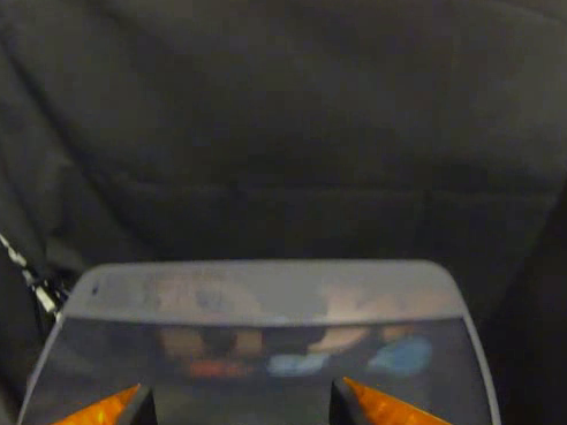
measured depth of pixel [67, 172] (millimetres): 617
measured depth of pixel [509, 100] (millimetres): 499
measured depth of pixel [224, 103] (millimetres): 534
